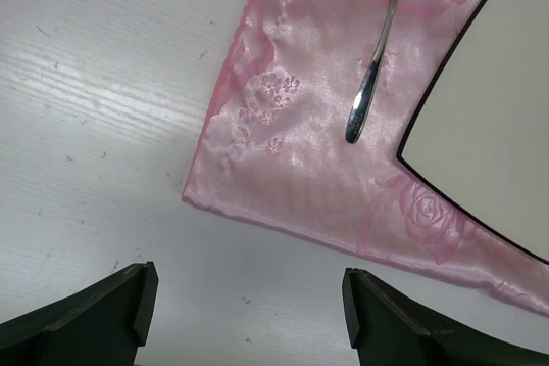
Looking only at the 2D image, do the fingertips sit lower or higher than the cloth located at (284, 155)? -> lower
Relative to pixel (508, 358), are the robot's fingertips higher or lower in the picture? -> higher
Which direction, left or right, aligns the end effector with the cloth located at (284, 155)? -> right
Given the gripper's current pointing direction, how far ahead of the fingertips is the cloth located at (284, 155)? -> roughly 7.3 in
